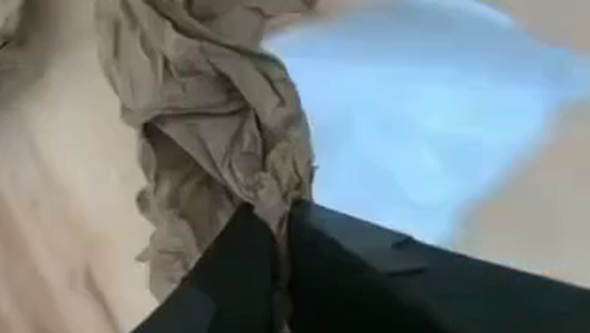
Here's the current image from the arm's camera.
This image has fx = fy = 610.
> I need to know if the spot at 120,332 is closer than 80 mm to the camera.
no
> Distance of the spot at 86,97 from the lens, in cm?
17.9 cm
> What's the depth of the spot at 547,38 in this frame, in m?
0.167 m
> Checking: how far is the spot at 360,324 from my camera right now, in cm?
6.7 cm
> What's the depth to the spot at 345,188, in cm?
17.4 cm
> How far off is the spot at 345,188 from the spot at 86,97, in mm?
82 mm
